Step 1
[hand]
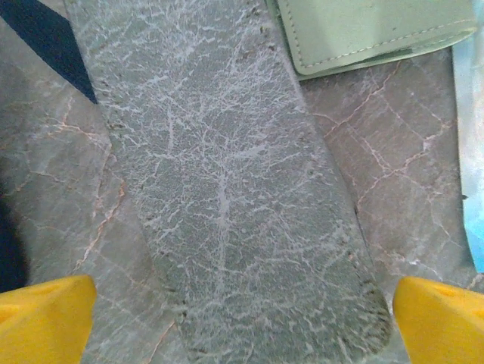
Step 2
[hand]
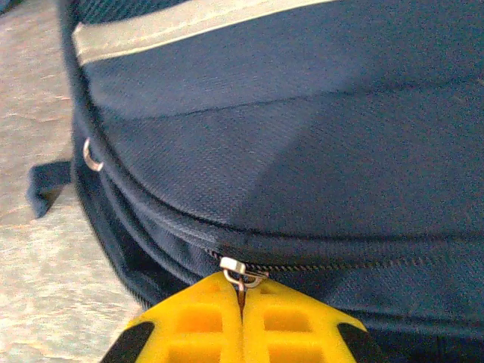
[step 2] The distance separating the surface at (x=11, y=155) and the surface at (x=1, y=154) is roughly 14 mm.
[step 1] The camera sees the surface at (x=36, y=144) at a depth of 133 mm.
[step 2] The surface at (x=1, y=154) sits 273 mm from the camera.
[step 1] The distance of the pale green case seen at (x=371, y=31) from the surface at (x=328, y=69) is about 21 mm.
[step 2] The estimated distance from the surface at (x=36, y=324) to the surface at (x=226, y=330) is 243 mm.
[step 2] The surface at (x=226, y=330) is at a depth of 61 mm.
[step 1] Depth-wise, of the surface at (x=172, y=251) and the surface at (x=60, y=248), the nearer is the surface at (x=172, y=251).
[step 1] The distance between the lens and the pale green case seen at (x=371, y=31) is 116 mm.
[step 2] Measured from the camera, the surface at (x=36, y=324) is 227 mm away.
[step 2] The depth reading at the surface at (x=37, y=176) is 237 mm.
